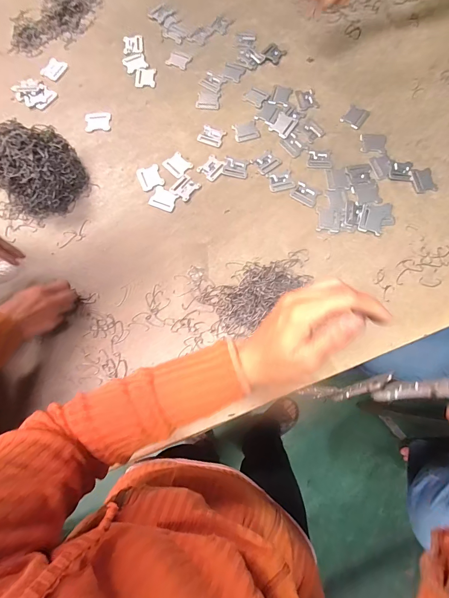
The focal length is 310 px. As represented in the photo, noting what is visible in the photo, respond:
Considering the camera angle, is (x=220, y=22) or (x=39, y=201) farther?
(x=220, y=22)

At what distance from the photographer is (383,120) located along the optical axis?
25.84 inches

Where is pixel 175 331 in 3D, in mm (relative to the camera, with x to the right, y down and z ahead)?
(-87, 58, 543)

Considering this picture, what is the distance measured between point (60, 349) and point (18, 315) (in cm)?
9.8

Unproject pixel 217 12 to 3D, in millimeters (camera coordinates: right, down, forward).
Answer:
(-19, -720, 772)

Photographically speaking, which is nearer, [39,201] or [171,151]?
[39,201]

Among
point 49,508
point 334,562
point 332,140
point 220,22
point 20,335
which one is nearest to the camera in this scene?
point 49,508

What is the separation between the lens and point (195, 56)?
0.729 m

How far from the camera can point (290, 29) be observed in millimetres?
737

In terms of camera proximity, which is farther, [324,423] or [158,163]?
[324,423]

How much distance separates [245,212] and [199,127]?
232 mm

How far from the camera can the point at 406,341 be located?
53.3 centimetres

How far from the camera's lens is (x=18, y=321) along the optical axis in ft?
1.519

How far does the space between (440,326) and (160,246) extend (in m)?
0.528

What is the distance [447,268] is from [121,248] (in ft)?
1.988

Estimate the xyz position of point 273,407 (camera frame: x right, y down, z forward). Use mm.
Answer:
(200, 444, 1259)

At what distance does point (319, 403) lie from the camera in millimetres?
1313

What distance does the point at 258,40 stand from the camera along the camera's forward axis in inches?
28.81

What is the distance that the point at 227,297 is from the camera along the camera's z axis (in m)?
0.552

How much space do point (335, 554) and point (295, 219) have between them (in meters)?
1.268

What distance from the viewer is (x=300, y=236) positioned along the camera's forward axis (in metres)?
0.585

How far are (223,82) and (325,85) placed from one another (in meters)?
0.229

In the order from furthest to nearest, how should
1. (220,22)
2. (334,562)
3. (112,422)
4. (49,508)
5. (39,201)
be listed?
(334,562) → (220,22) → (39,201) → (112,422) → (49,508)
